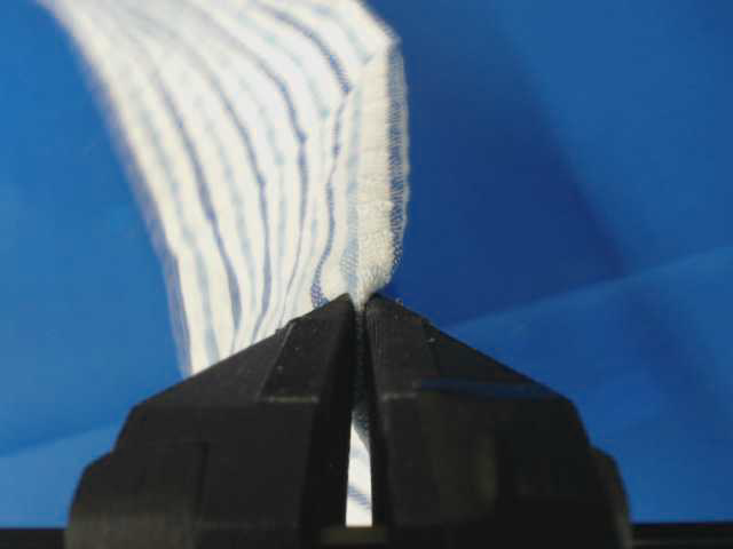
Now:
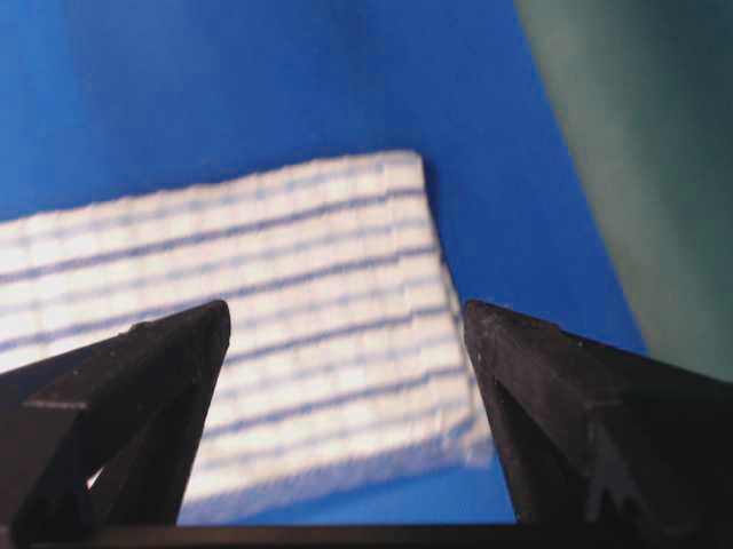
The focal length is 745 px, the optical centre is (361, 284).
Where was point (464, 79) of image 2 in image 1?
out of view
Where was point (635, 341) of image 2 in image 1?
out of view
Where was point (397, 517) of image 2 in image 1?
out of view
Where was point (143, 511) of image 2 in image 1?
on the gripper
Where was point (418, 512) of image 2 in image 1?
out of view
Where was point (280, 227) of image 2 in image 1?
out of view
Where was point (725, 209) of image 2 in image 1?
out of view
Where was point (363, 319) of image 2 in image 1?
out of view
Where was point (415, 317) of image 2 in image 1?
out of view
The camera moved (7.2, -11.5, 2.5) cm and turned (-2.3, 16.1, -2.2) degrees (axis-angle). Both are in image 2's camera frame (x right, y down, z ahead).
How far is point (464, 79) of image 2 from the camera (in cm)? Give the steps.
In image 1: out of view, so can't triangulate
Depth by eye ≈ 35.5 cm
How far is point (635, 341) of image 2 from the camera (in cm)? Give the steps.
In image 1: out of view, so can't triangulate
Depth by eye ≈ 32.8 cm
